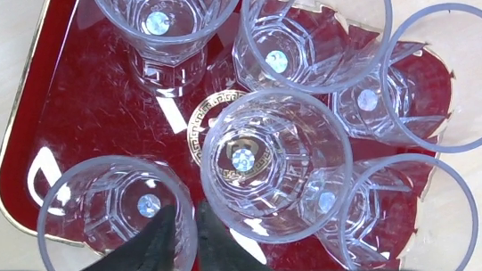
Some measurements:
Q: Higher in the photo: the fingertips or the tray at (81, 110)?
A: The tray at (81, 110) is higher in the photo.
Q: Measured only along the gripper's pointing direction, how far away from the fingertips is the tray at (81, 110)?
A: 76 mm ahead.
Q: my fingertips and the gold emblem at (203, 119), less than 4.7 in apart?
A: Yes
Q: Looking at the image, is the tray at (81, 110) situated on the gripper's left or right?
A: Left for the tray at (81, 110).
